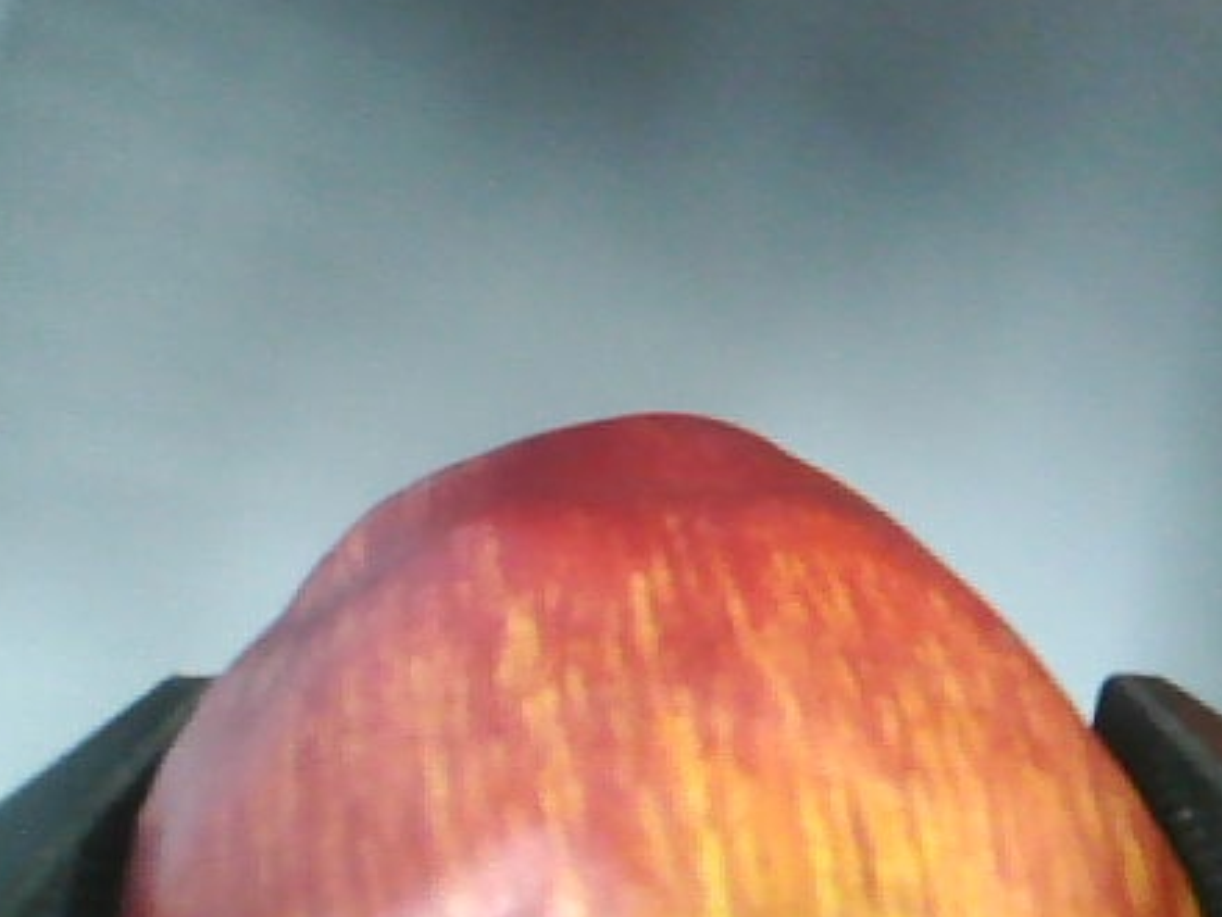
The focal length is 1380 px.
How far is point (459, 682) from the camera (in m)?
0.082
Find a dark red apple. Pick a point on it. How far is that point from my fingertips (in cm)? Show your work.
Where the fingertips would meet: at (668, 774), depth ≈ 12.0 cm
Dark red apple: at (631, 804), depth ≈ 7.5 cm
Ahead = object depth - fingertip depth = 7.5 - 12.0 = -4.5 cm
Right of the fingertips ≈ -0.2 cm
Down from the fingertips ≈ -1.0 cm
Total distance = √(ahead² + right² + down²) = √((-4.5)² + (-0.2)² + (-1.0)²) = 4.6 cm
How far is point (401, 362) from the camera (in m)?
0.322
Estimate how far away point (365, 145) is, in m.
0.324
